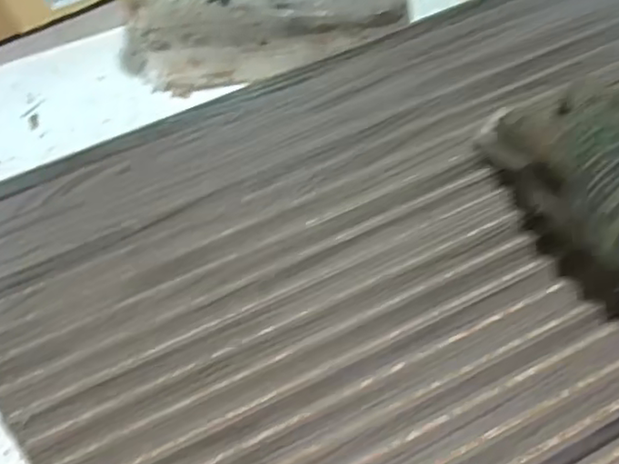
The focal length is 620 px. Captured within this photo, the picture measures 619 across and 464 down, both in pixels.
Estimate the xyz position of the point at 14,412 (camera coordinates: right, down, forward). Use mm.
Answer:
(-176, 109, 389)

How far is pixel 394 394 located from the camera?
14.73 inches

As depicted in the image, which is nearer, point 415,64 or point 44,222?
point 44,222

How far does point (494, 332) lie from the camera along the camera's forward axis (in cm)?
38.5

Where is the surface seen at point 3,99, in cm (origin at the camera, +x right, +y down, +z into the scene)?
(-27.9, -12.2, 59.5)

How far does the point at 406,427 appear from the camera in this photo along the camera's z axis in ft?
1.190

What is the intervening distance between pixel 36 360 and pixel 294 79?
0.284 metres

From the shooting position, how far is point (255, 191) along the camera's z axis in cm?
46.0

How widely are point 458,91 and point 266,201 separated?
0.577 feet

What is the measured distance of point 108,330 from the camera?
0.414m

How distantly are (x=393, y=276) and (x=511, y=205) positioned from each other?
9.8 cm

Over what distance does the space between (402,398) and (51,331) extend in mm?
229

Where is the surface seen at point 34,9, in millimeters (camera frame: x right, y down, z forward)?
(-263, -215, 624)

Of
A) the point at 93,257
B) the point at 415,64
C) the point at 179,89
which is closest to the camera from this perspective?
the point at 93,257

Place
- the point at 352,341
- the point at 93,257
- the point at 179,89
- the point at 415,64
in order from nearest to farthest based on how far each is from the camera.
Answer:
the point at 352,341, the point at 93,257, the point at 415,64, the point at 179,89

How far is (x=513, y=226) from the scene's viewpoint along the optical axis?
1.371 ft

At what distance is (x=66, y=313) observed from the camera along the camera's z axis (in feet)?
1.383

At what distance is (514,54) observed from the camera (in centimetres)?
50.3

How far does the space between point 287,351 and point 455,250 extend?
0.131 m

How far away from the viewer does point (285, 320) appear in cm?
40.8

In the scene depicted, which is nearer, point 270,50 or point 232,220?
point 232,220

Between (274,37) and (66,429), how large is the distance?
1.118 ft
